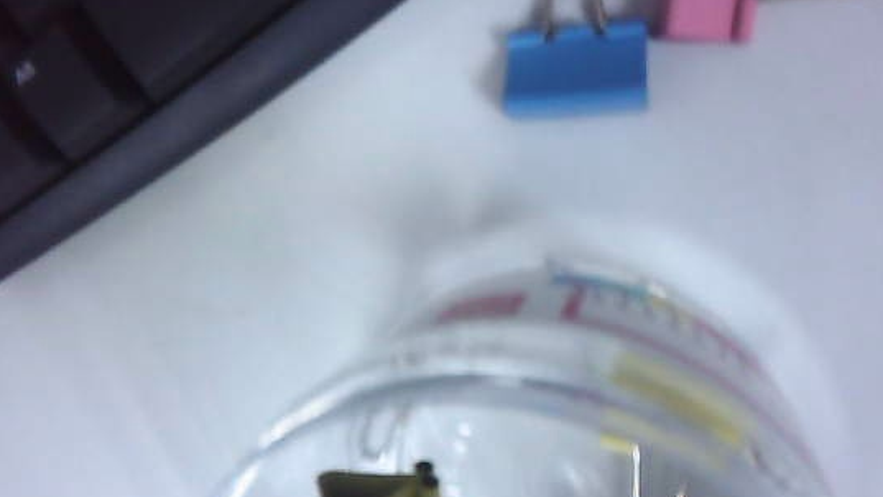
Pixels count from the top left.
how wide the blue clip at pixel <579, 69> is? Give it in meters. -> 0.016
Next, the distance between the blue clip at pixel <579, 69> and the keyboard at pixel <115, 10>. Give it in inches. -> 3.3
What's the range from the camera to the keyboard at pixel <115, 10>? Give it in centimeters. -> 13.6
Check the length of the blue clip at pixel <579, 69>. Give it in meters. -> 0.024
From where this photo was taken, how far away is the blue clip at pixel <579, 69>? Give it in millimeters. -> 133
